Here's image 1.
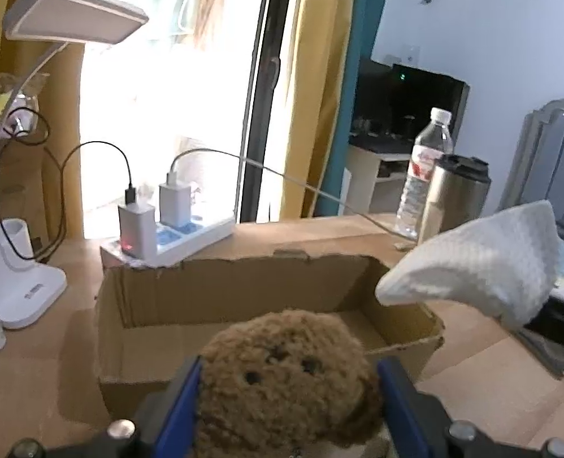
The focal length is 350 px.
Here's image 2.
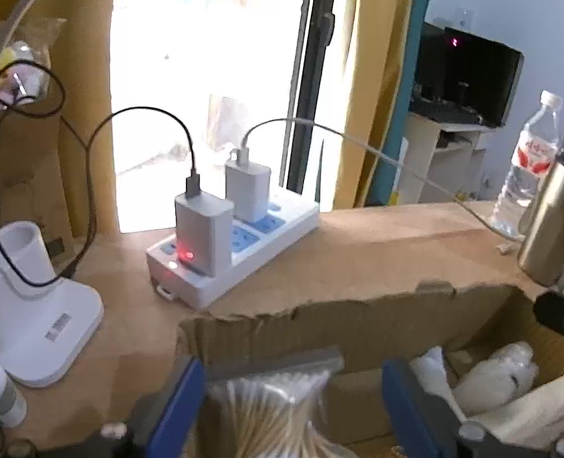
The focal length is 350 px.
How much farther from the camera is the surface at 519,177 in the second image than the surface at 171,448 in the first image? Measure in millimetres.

333

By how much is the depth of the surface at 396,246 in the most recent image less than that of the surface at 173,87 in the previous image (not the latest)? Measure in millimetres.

1188

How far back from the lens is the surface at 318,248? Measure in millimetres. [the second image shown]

366

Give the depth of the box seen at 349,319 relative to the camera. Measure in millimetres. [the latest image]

200

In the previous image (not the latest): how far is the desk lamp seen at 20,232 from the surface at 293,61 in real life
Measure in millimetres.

889

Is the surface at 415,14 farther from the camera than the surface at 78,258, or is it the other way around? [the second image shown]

surface at 415,14

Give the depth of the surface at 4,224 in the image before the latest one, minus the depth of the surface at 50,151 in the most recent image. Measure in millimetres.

53

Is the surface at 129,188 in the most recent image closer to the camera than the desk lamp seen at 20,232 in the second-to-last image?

no

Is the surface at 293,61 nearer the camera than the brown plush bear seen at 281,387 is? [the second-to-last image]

no

